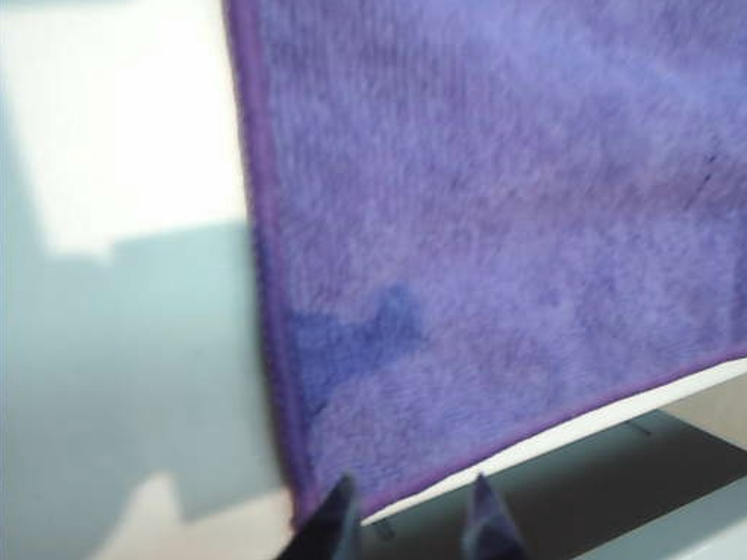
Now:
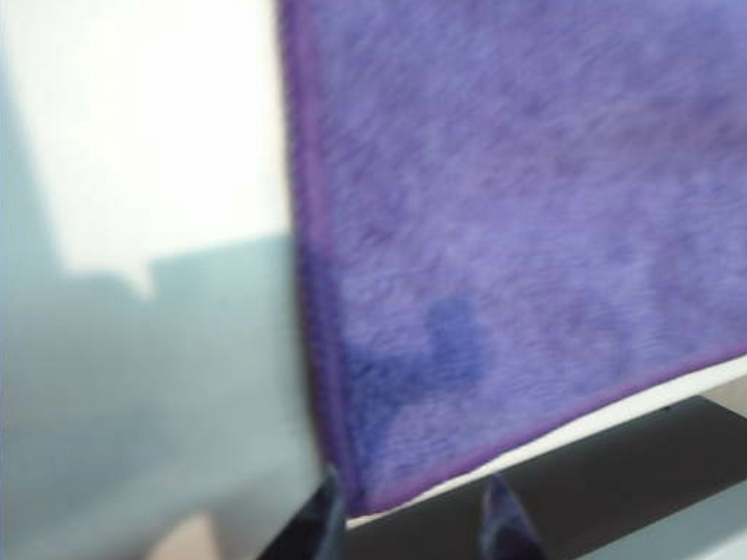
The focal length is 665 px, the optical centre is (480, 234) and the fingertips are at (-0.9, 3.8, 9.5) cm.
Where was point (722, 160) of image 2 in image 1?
[635, 214]
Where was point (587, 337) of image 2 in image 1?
[520, 371]
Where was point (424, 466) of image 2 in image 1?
[376, 489]
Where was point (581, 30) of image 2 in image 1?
[495, 118]
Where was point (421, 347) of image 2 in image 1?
[369, 386]
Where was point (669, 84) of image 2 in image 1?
[576, 157]
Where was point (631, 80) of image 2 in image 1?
[541, 156]
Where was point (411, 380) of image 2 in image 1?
[360, 415]
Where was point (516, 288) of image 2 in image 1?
[454, 331]
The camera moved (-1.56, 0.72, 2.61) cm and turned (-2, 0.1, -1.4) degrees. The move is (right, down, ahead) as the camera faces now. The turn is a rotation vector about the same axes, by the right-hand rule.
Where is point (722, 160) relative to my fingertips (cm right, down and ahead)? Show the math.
In image 1: (635, 214)
Lens distortion: small
With the camera's turn undone = (635, 214) rotated by (2, -0.1, 1.4) degrees = (635, 195)
Shift in x = 635 - 722 = -87 px
Pixels from centre = 635 - 480 = 155 px
Depth = (focal length · move right - pixels from centre · move ahead) / shift = (665 · (-1.56) - 155 · 2.61) / (-87) = (-1037.4 - 404.55) / (-87) = -1441.95 / (-87) = 16.6 cm
Right of the camera = (x - centre x) · depth / focal length = (722 - 480) · 16.6 / 665 = 6.0 cm
Down from the camera = (y - centre y) · depth / focal length = (160 - 234) · 16.6 / 665 = -1.8 cm
Offset = (right, down, depth) - fingertips = (6.0, -1.8, 16.6) - (-0.9, 3.8, 9.5) = (6.9, -5.6, 7.1) cm
Between the fingers? no
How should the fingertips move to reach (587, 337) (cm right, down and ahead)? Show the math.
In image 1: (520, 371)
Lens distortion: small
With the camera's turn undone = (520, 371) rotated by (2, -0.1, 1.4) degrees = (516, 348)
Shift in x = 516 - 587 = -71 px
Pixels from centre = 516 - 480 = 36 px
Depth = (focal length · move right - pixels from centre · move ahead) / shift = (665 · (-1.56) - 36 · 2.61) / (-71) = (-1037.4 - 93.96) / (-71) = -1131.36 / (-71) = 15.9 cm
Right of the camera = (x - centre x) · depth / focal length = (587 - 480) · 15.9 / 665 = 2.6 cm
Down from the camera = (y - centre y) · depth / focal length = (337 - 234) · 15.9 / 665 = 2.5 cm
Offset = (right, down, depth) - fingertips = (2.6, 2.5, 15.9) - (-0.9, 3.8, 9.5) = (3.5, -1.3, 6.4) cm
Between the fingers? no
